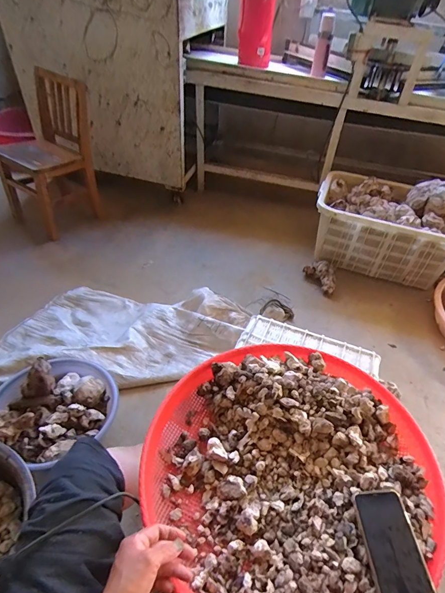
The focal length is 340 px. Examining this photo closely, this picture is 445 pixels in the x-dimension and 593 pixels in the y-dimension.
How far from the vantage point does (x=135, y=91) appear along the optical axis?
5.197ft

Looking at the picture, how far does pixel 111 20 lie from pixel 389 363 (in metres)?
1.658

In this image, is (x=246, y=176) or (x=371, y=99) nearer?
(x=371, y=99)

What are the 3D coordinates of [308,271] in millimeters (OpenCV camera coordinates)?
(380, -104, 1466)

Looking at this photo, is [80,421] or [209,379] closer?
[209,379]

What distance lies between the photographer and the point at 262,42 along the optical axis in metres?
1.665

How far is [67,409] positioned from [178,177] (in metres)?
1.232

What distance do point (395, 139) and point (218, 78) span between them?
1.136 m

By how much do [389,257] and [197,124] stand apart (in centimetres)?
113.8

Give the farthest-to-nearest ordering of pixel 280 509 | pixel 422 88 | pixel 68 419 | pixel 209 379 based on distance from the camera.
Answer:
pixel 422 88 > pixel 68 419 > pixel 209 379 > pixel 280 509

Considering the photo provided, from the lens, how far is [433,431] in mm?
942

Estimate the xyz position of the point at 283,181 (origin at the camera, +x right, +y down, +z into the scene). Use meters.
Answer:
(0.348, -0.624, 1.928)

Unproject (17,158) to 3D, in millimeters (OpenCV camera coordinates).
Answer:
(-866, -575, 1600)

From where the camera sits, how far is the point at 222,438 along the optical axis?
0.606 metres

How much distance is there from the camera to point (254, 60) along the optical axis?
1.724 m

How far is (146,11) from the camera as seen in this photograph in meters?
1.400

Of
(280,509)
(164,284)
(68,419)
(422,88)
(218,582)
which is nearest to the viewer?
(218,582)

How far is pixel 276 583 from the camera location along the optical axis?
43.0 cm

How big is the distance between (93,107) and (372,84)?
1.219 metres

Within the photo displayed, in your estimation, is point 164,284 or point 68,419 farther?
point 164,284

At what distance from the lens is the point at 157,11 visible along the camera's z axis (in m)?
1.392

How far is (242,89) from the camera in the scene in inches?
65.67

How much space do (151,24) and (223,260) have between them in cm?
90.7
